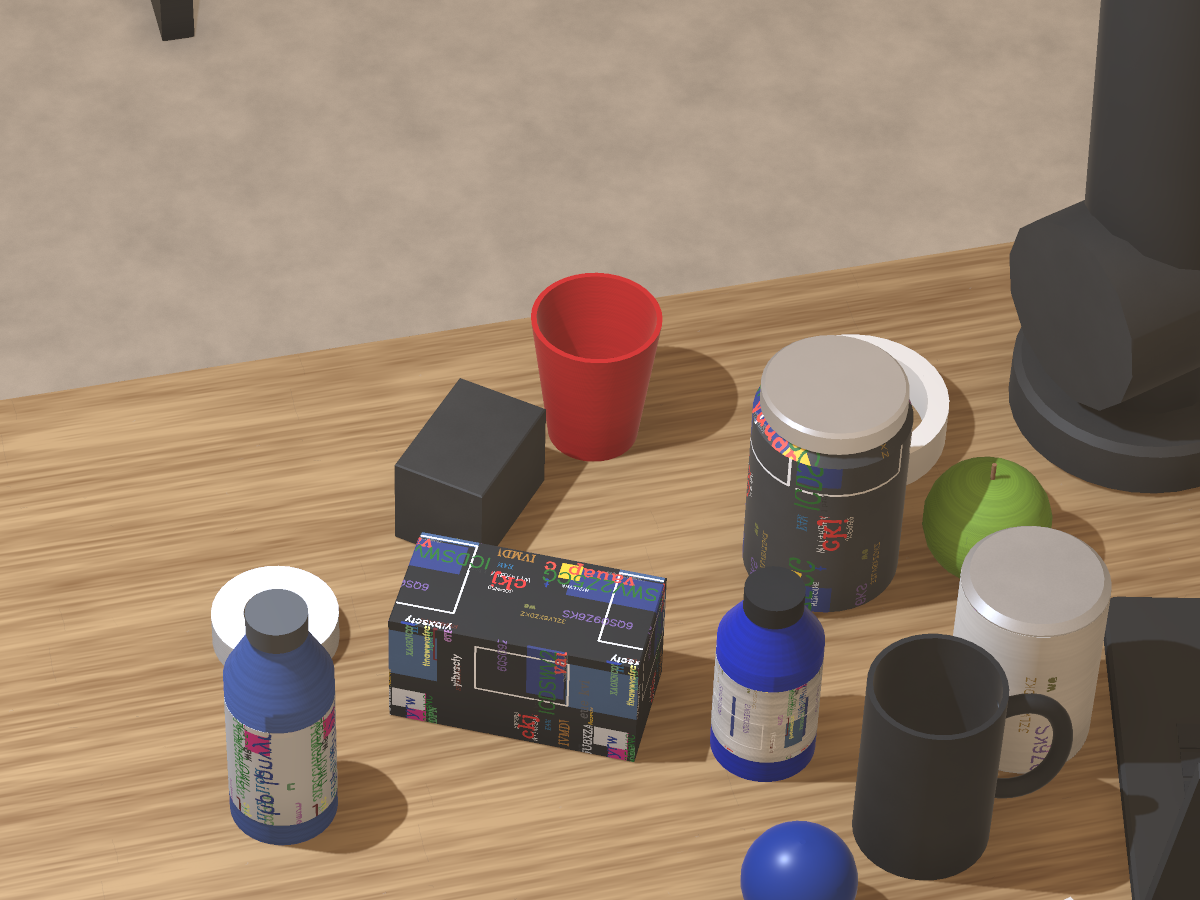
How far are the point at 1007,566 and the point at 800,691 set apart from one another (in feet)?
0.389

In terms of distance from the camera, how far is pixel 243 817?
211.7 centimetres

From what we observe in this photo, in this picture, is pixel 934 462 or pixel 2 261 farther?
pixel 2 261

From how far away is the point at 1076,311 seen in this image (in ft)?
7.403

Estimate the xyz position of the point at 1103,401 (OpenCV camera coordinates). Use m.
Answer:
(0.265, -0.025, 2.267)

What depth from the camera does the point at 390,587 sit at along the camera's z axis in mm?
2245

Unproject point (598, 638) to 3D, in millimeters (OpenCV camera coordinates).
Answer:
(-1, 93, 2126)

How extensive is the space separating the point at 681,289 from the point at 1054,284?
1.546 m

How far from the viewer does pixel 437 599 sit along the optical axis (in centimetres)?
214.2

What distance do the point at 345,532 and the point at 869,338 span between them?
0.310 metres

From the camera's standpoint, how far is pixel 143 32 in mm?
4031

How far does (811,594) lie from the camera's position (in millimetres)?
2223

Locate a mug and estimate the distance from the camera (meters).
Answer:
[940, 755], 2.049 meters

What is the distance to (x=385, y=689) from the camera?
2195 mm

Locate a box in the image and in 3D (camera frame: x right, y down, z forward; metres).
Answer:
[526, 646], at (-0.036, 0.097, 2.122)

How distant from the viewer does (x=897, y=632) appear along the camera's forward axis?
2232 mm

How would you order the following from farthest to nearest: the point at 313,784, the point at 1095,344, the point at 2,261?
1. the point at 2,261
2. the point at 1095,344
3. the point at 313,784

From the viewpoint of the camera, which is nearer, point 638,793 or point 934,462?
point 638,793

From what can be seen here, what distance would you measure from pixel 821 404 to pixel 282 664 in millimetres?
313
